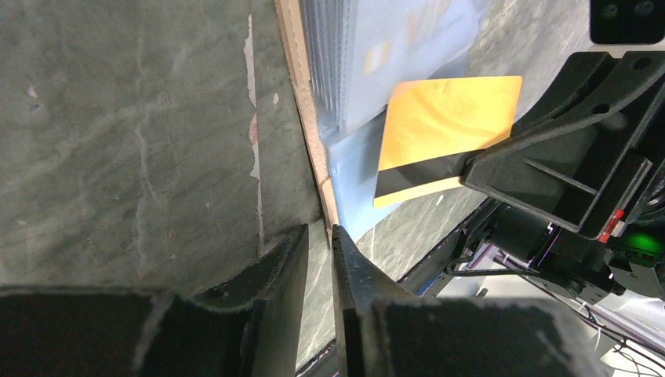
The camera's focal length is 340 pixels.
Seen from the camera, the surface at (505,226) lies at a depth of 43.1 cm.
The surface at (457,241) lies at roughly 40.1 cm from the camera.
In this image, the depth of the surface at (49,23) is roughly 6.1 cm.
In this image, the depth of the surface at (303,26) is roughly 9.5 cm.
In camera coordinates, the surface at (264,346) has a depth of 6.1 cm.
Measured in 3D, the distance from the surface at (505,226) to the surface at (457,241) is 8.0 cm.
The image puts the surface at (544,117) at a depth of 18.6 cm.
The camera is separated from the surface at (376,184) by 15.9 cm.
